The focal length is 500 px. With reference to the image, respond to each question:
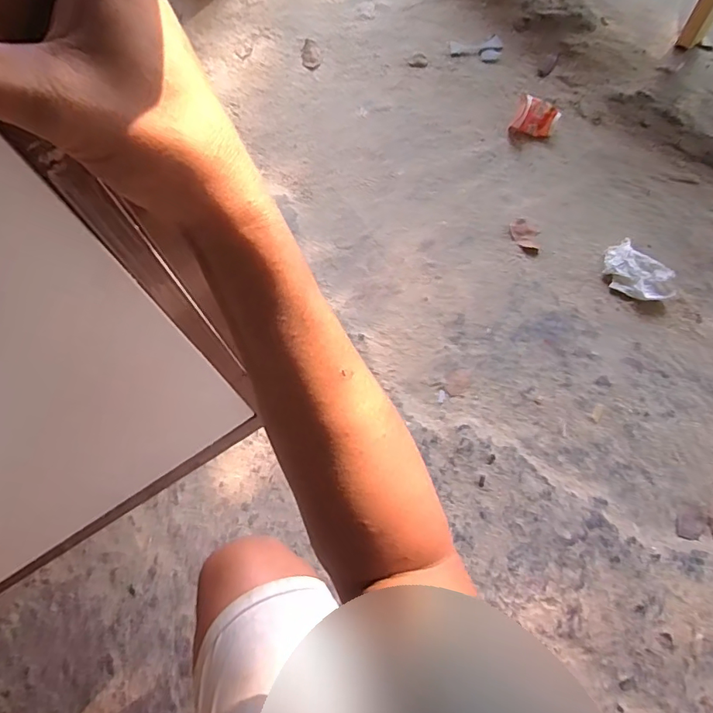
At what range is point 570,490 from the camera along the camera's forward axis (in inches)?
32.25

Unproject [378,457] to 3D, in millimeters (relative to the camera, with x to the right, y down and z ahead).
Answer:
(13, 57, 279)

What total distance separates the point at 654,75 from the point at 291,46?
0.854 meters

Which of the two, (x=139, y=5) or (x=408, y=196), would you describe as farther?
(x=408, y=196)

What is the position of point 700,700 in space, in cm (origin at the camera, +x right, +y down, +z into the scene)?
(50.1, 50.0, 68.4)

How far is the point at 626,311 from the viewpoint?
946 millimetres

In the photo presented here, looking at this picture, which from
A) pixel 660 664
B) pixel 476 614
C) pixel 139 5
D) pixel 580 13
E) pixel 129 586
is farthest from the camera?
pixel 580 13

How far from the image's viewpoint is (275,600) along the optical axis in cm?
53.5

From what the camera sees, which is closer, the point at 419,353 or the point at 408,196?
the point at 419,353

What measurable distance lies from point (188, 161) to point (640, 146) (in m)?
1.165

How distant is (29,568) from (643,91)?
1413mm

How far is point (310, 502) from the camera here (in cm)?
30.0

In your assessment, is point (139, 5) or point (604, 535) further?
point (604, 535)

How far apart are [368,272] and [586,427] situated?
0.507 m

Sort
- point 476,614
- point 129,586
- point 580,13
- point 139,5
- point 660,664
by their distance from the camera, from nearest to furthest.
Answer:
point 139,5 < point 476,614 < point 660,664 < point 129,586 < point 580,13

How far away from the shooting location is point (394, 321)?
97.5 cm

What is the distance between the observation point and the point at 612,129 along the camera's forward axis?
43.46 inches

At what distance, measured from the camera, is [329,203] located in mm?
1094

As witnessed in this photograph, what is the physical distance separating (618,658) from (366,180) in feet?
3.251

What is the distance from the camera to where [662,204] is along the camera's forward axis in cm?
102.4

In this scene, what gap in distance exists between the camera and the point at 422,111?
1181 mm

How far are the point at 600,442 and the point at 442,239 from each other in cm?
49.5

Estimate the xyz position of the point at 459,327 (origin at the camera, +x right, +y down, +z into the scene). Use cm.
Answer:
(20.2, -5.4, 96.8)
